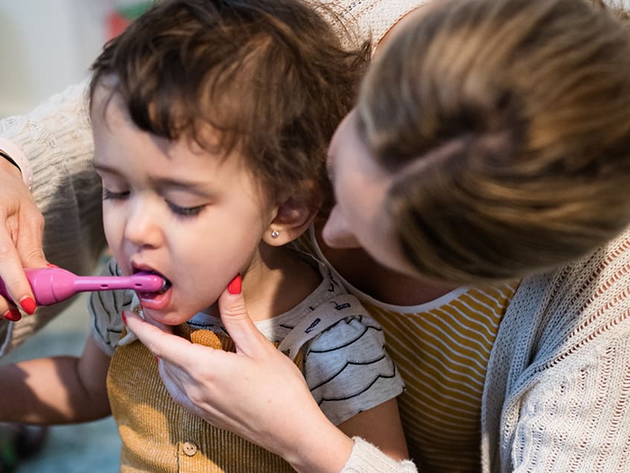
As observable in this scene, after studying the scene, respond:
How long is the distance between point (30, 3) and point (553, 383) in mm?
1870

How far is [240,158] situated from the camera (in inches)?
26.6

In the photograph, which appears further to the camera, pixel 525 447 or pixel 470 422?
pixel 470 422

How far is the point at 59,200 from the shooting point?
0.99 m

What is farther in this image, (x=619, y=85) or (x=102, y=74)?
(x=102, y=74)

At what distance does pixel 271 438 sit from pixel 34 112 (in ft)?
1.81

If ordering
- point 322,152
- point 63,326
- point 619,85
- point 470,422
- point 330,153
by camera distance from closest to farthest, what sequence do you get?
1. point 619,85
2. point 330,153
3. point 322,152
4. point 470,422
5. point 63,326

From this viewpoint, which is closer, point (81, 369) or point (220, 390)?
point (220, 390)

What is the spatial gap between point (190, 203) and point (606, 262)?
0.40 metres

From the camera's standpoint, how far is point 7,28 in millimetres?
2145

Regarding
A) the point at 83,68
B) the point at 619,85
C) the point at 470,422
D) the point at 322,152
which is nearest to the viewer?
the point at 619,85

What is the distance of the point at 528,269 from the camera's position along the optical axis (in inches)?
23.4

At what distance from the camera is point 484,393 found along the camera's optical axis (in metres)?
0.87

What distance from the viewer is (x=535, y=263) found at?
0.58 meters

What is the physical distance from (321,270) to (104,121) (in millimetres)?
310

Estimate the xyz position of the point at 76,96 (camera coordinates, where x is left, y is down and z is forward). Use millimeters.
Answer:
(321, -189, 1037)

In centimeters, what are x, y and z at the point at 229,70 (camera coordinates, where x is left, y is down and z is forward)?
(7, -14, 66)

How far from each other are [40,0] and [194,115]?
1.71 m

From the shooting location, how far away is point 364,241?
610mm

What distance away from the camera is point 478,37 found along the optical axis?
0.51m

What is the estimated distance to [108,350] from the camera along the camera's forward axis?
0.95 m

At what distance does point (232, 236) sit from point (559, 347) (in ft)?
1.12

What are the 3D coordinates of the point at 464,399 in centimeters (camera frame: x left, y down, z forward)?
(-17, 19, 90)
